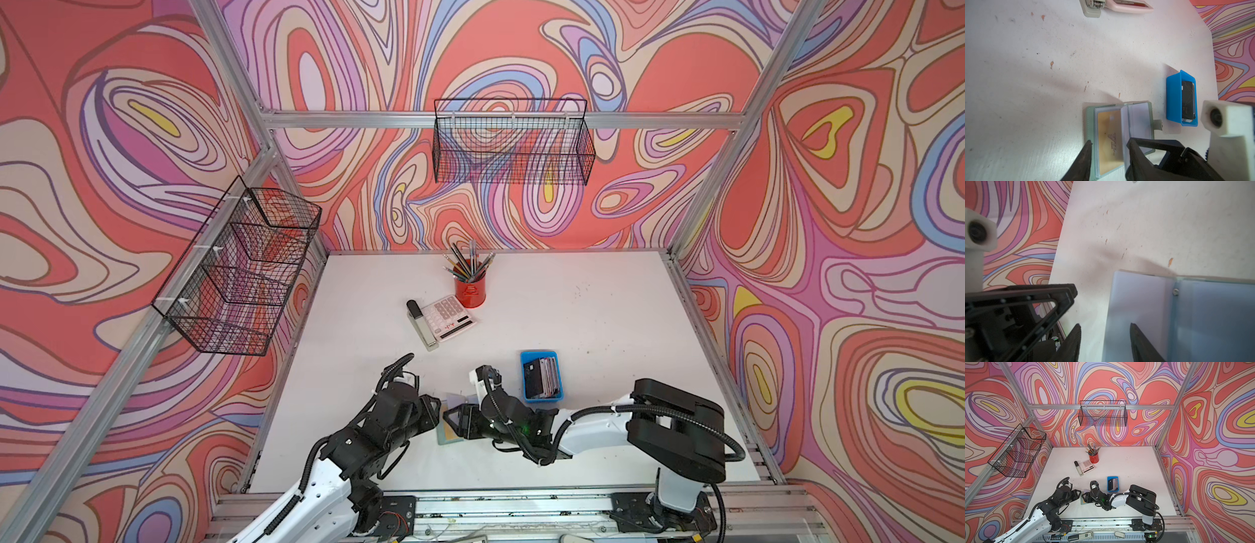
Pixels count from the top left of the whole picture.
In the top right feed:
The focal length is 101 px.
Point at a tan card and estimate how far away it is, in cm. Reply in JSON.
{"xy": [1109, 125], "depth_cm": 16.6}
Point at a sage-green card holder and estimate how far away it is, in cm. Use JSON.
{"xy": [1090, 125], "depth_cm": 15.2}
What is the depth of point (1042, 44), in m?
0.14
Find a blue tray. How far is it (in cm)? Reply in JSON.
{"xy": [1173, 100], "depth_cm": 26.0}
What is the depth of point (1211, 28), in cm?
62.2
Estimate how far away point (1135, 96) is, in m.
0.22
